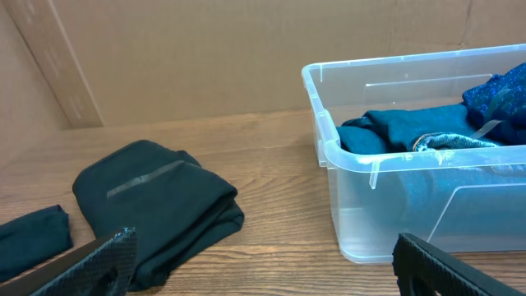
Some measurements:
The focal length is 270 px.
| claw tip to the container at column 329, row 156 distance | 0.120 m |
